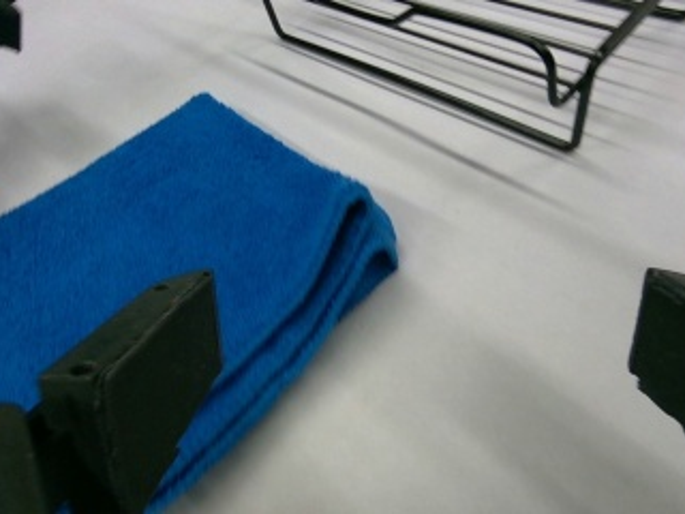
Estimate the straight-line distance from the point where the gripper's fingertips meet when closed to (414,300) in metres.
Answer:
0.054

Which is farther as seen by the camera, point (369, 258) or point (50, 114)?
point (50, 114)

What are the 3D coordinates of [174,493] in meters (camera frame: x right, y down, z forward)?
(-0.049, 0.070, 0.142)

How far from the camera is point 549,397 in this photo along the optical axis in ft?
0.439

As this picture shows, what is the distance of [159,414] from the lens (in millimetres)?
72

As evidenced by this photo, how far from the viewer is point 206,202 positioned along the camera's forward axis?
0.206m

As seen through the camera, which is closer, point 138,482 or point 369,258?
point 138,482

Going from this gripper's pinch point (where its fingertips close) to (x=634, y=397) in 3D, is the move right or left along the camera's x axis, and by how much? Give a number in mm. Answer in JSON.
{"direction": "right", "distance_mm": 66}

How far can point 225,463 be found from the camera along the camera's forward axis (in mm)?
149

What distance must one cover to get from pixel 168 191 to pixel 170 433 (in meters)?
0.159

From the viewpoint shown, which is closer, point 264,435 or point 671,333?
point 671,333

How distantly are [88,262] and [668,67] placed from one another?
0.873 feet

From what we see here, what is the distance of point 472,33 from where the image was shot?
24.7 centimetres

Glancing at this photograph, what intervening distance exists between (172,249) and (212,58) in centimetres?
15.9

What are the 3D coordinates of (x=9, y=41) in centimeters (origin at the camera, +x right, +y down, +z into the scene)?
(-17.4, -11.3, 25.8)

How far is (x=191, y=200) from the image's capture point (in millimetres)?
208

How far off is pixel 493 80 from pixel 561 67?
0.107ft

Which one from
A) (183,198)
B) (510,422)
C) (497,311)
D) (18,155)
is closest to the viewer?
(510,422)

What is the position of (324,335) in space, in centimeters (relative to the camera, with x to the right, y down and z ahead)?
(-0.6, 2.6, 15.4)

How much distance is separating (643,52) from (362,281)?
174 millimetres

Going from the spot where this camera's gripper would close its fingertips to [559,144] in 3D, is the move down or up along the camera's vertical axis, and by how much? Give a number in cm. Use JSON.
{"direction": "up", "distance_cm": 5.3}

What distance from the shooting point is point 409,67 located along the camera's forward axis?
24.4 cm

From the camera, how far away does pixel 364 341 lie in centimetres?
16.0

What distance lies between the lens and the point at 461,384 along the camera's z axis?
0.470ft

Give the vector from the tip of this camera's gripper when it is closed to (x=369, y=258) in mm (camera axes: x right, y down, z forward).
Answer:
(-9, -6, 45)

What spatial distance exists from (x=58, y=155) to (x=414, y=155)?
0.673 feet

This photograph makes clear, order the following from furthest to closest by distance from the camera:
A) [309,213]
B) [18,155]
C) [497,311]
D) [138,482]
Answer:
[18,155] > [309,213] > [497,311] > [138,482]
